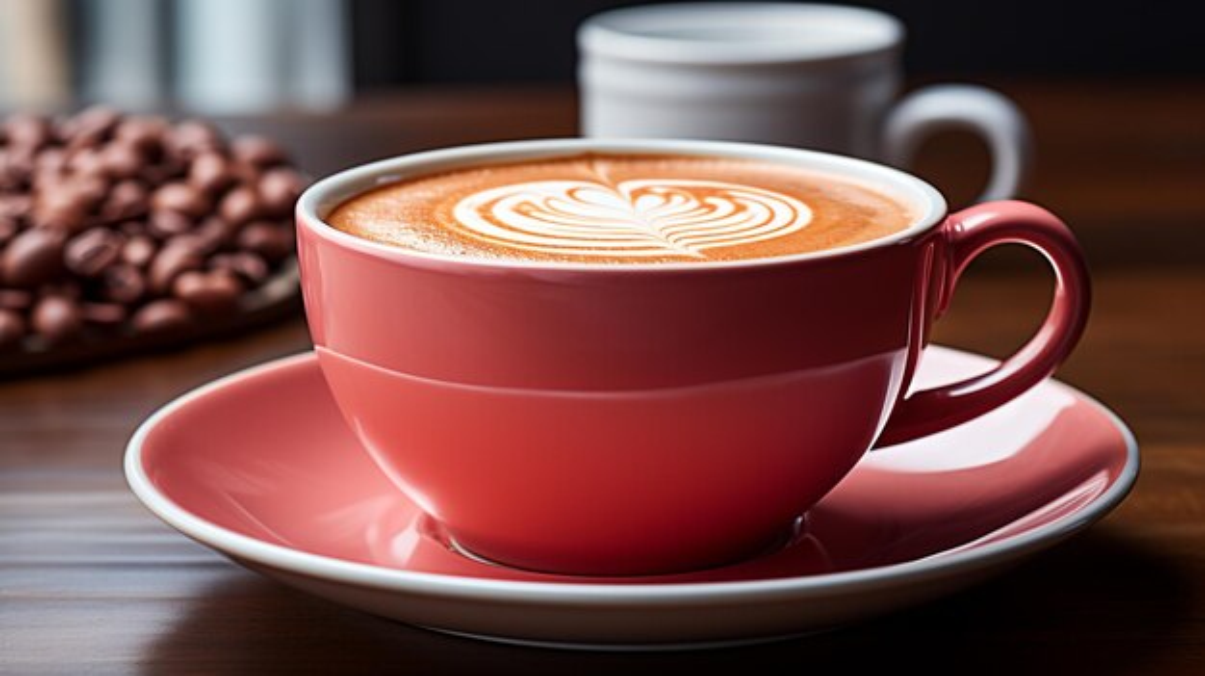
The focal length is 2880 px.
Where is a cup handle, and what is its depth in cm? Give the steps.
Pixel: (1034, 351)
Edges: (940, 430), (1050, 212)
Apparent size = sqrt((1050 - 940)**2 + (430 - 212)**2) = 244 px
Actual size ~ 3.8 cm
Depth = focal length * actual size / apparent size = 2880 * 3.8 / 244 = 44.9 cm
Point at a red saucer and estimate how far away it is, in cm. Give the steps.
Pixel: (851, 542)
Edges: (135, 488), (1113, 503)
Apparent size = sqrt((1113 - 135)**2 + (503 - 488)**2) = 978 px
Actual size ~ 15.3 cm
Depth = focal length * actual size / apparent size = 2880 * 15.3 / 978 = 45.1 cm
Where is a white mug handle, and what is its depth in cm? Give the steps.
Pixel: (963, 116)
Edges: (892, 110), (1030, 151)
Apparent size = sqrt((1030 - 892)**2 + (151 - 110)**2) = 144 px
Actual size ~ 3.5 cm
Depth = focal length * actual size / apparent size = 2880 * 3.5 / 144 = 70.0 cm
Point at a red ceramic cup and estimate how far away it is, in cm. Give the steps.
Pixel: (651, 370)
Edges: (333, 393), (1078, 336)
Apparent size = sqrt((1078 - 333)**2 + (393 - 336)**2) = 747 px
Actual size ~ 10.8 cm
Depth = focal length * actual size / apparent size = 2880 * 10.8 / 747 = 41.6 cm
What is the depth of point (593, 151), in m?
0.488
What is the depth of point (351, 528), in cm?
45.0
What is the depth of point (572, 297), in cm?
40.4
